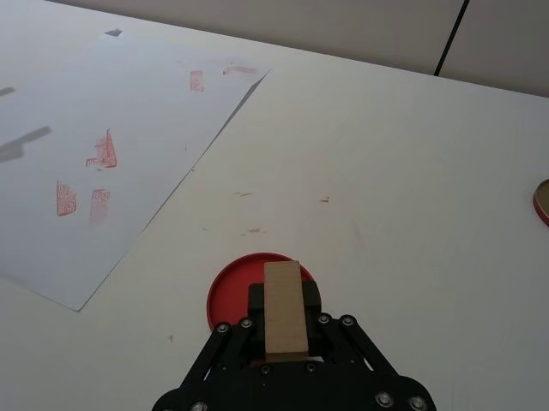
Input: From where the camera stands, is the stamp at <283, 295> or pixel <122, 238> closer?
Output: the stamp at <283, 295>
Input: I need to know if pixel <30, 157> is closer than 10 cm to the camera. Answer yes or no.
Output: no
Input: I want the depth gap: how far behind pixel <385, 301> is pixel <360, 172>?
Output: about 7.0 cm
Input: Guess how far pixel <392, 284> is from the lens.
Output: about 21.1 cm
